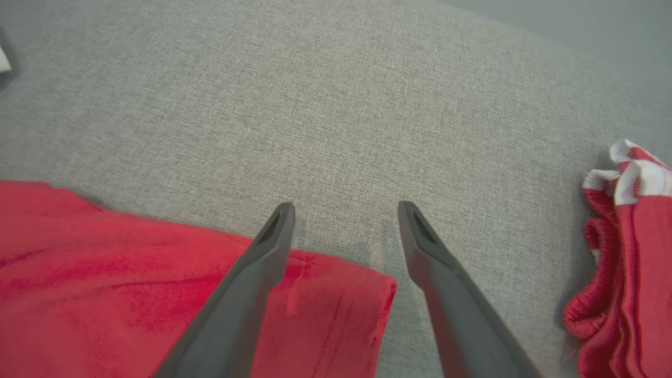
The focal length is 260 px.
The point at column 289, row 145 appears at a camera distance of 15 cm.
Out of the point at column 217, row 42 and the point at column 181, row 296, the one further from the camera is the point at column 217, row 42.
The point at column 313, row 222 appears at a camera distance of 14 cm.
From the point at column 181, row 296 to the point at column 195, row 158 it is 7 cm.
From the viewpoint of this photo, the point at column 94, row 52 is 16 cm away.
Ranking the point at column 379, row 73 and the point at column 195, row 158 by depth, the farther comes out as the point at column 379, row 73.
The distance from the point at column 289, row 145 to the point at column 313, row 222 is 5 cm.
